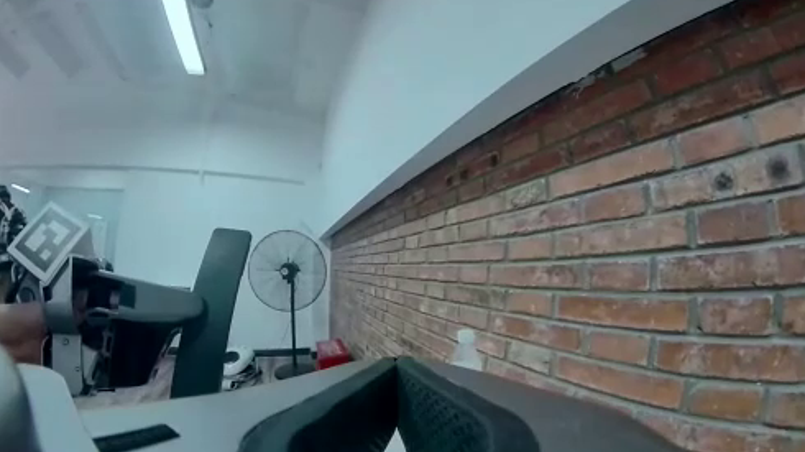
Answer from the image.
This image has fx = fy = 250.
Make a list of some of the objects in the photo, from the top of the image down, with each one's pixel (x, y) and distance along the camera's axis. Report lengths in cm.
- red box: [329, 354]; 152.4 cm
- clear plastic bottle: [465, 355]; 43.6 cm

